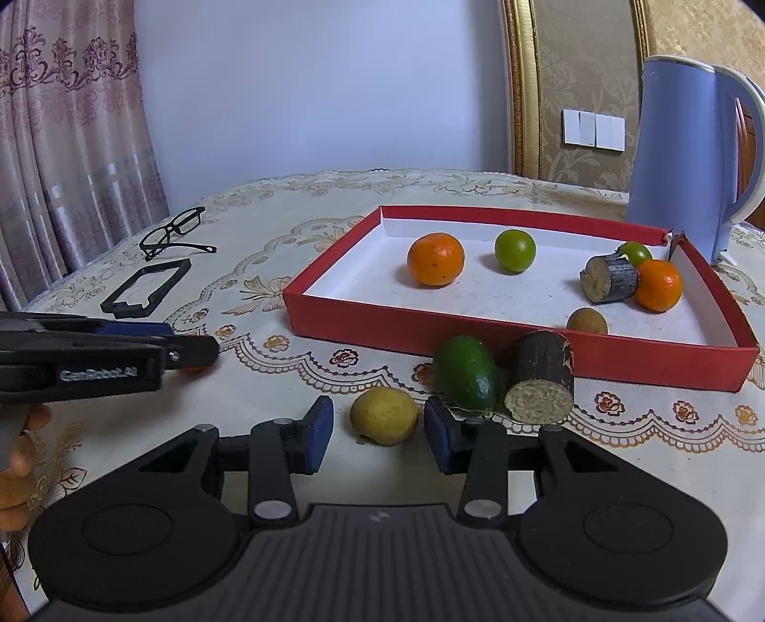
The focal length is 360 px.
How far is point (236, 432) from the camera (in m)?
0.17
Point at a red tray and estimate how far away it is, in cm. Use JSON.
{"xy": [364, 321], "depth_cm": 20.8}
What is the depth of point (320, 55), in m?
0.81
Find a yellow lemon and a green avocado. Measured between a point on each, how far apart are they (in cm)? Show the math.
Yellow lemon: pixel (384, 415), depth ≈ 14.9 cm
Green avocado: pixel (466, 373), depth ≈ 16.4 cm
Difference across the image ≈ 4.2 cm
Depth difference = 16.4 - 14.9 = 1.5 cm
Distance = √(difference across the image² + depth difference²) = √(4.2² + 1.5²) = 4.5 cm
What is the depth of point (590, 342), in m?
0.16
